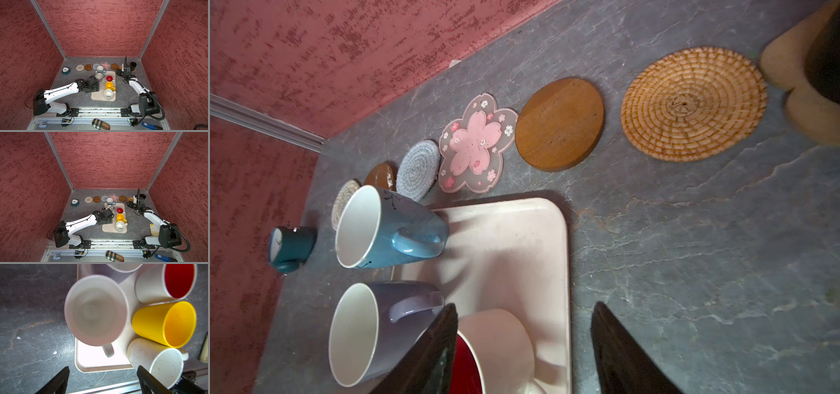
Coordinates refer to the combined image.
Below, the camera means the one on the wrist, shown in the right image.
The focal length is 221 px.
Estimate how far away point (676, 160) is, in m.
0.197
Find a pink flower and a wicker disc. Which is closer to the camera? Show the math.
Pink flower: pixel (474, 144), depth ≈ 33.1 cm
Wicker disc: pixel (692, 104), depth ≈ 20.1 cm
Depths: 20.1 < 33.1
Closer to the camera: wicker disc
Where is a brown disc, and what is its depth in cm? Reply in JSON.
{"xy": [560, 124], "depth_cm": 25.7}
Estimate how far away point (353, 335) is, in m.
0.241
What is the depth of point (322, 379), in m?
0.373
